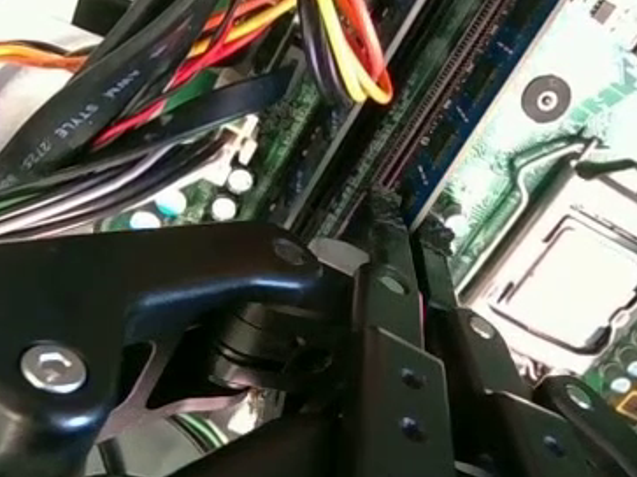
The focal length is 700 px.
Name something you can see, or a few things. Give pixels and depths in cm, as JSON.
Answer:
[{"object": "processor socket", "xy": [583, 277], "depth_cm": 18.7}]

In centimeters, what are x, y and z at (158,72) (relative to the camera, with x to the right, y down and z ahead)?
(-2.4, -2.5, 10.9)

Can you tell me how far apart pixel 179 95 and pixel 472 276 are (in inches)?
3.80

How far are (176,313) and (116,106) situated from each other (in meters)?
0.038

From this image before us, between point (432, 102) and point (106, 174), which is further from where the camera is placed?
point (432, 102)

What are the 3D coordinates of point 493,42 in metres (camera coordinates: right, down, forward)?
(0.038, -0.042, 0.153)

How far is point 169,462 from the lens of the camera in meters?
0.240

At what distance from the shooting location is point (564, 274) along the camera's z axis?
186 mm

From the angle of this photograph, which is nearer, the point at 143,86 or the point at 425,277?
the point at 143,86

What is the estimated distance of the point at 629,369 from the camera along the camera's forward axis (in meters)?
0.200

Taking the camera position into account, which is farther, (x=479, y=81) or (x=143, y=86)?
(x=479, y=81)

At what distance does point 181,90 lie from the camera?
12.9 centimetres

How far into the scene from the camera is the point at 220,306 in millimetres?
104

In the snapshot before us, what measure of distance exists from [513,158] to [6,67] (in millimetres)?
132

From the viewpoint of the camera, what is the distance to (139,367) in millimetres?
96

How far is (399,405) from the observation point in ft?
0.280

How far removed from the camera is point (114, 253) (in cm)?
9.4

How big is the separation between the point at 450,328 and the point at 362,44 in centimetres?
5.0
